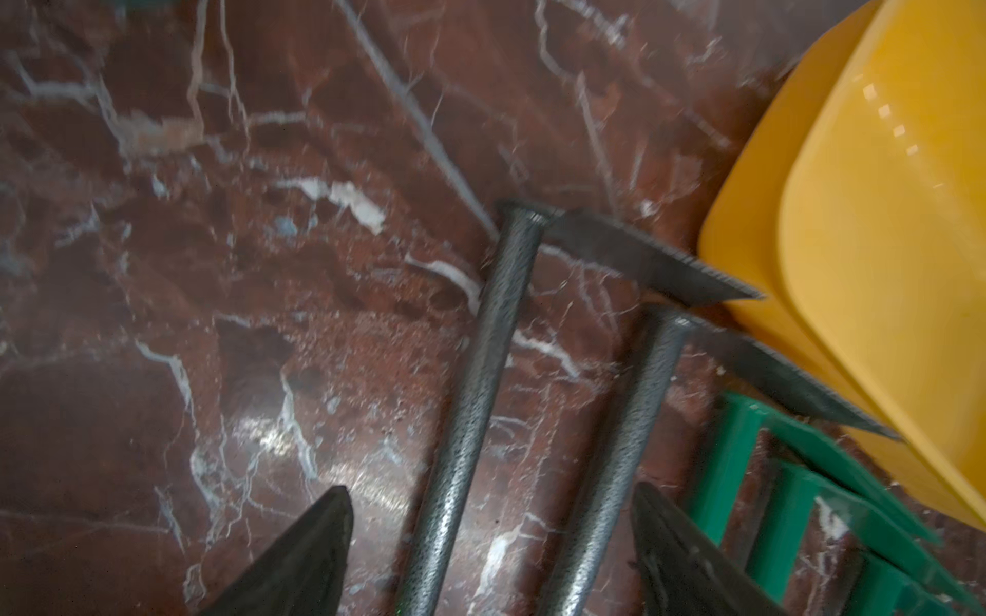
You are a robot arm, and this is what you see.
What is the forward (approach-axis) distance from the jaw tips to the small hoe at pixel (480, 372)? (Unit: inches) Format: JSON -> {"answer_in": 3.2}
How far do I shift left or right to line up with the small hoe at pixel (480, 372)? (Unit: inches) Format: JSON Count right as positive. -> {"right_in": -0.2}
